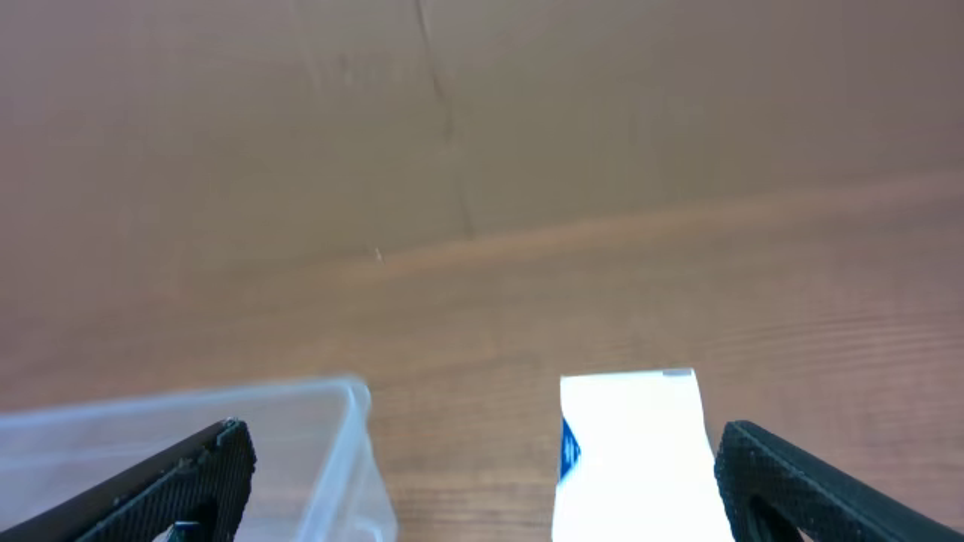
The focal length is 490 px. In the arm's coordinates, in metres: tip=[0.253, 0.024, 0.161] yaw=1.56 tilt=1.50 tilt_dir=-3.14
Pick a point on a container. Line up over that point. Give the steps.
Container: pixel (71, 444)
Spot straight below the gripper: below the image
Gap right in the image ≈ -0.284 m
Gap up in the image ≈ 0.145 m
Image right, in the arm's axes = (cos(yaw), sin(yaw)) = (cos(1.56), sin(1.56)) = (0.011, 1.000)
Image up, in the arm's axes = (-sin(yaw), cos(yaw)) = (-1.000, 0.011)
Move = gap right · image right + gap up · image up = -0.284 · (0.011, 1.000) + 0.145 · (-1.000, 0.011) = (-0.148, -0.282) m
New position = tip + move = (0.253, 0.024) + (-0.148, -0.282) = (0.105, -0.258) m
Distance to move = √((-0.148)² + (-0.282)²) = 0.318 m
Lined up already (within 0.02 m)? 0.318 ≥ 0.02, so no
